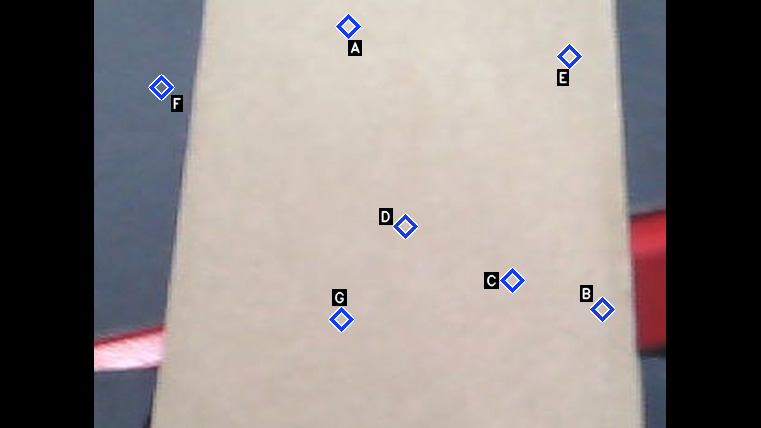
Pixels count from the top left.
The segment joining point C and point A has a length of 1 inch.
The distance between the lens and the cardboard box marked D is 3 inches.
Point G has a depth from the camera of 3 inches.
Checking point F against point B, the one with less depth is point B.
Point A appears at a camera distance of 4 inches.
